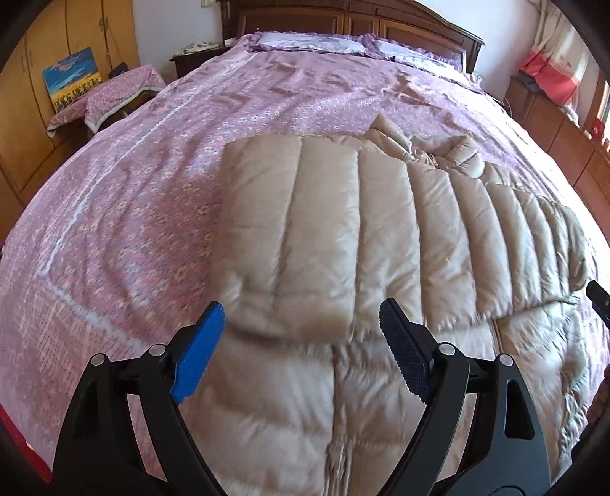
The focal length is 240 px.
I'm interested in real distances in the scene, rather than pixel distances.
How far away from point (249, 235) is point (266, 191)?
3.2 cm

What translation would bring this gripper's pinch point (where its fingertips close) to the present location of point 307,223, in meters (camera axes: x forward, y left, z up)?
(0.010, -0.003, 0.047)

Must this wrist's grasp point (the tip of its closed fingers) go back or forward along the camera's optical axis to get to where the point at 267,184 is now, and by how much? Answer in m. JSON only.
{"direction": "forward", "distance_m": 0.022}

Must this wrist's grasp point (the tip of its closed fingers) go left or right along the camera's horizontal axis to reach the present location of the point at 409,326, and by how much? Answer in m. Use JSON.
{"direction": "right", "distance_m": 0.045}

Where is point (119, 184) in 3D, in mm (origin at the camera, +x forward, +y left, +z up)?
(240, 251, 81)

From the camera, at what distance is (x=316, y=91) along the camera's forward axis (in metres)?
0.465

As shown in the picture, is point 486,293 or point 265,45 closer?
point 486,293

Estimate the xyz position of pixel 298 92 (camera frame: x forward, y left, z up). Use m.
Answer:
(0.461, 0.009, 0.354)

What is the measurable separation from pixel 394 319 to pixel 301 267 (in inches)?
2.31

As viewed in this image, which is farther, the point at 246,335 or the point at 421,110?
the point at 421,110

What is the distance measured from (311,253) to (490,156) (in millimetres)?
488

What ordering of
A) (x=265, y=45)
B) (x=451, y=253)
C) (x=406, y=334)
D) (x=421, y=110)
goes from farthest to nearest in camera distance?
1. (x=265, y=45)
2. (x=421, y=110)
3. (x=451, y=253)
4. (x=406, y=334)

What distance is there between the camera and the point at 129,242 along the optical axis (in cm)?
18.4

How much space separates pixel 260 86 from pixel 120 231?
52.2cm

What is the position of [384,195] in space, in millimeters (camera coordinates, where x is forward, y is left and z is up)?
(160, -60, 35)

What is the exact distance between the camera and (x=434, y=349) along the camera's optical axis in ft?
0.226

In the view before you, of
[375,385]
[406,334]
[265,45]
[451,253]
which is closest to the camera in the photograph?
[406,334]

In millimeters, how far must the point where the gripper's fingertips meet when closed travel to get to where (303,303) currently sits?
6

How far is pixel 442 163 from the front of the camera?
0.840ft

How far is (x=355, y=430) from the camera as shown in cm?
10.0

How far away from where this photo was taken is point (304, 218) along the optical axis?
0.142m

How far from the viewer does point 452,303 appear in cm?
13.1

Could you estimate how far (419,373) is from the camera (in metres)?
0.065

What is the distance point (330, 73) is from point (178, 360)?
31.24 inches

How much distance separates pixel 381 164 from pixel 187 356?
0.184 m

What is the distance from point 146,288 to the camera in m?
0.159

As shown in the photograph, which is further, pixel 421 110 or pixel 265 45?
pixel 265 45
